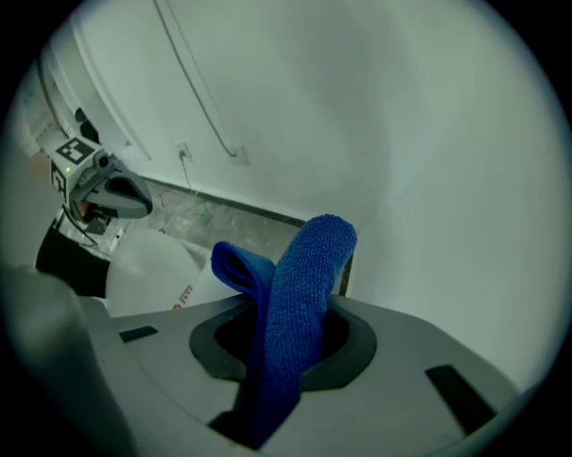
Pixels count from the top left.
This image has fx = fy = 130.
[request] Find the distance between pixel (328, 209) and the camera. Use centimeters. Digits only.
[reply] 58.1
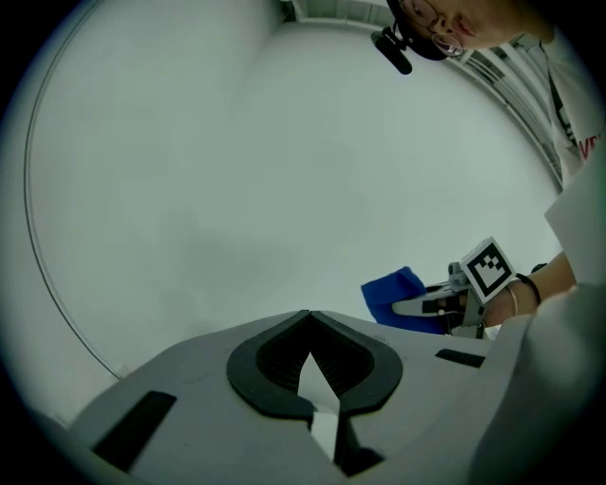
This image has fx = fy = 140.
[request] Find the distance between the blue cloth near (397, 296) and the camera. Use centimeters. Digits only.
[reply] 20.0
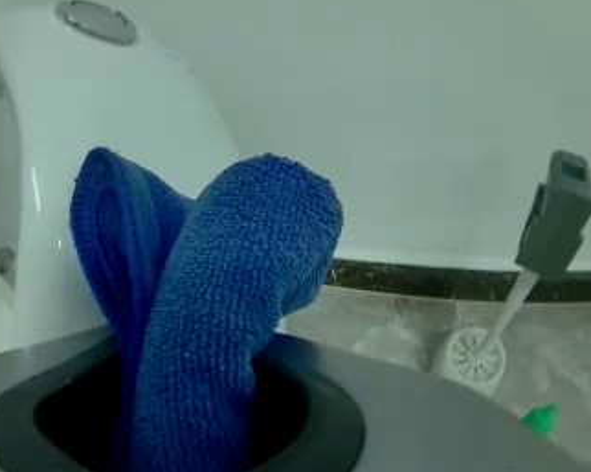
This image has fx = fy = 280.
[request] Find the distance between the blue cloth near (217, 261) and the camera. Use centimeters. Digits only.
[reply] 7.0
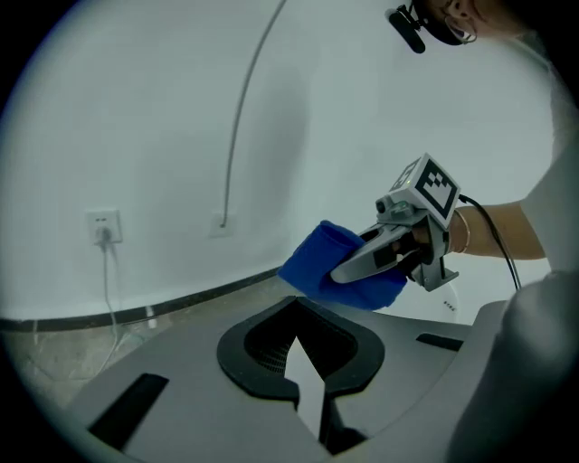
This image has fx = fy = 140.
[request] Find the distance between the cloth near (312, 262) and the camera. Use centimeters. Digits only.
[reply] 14.6
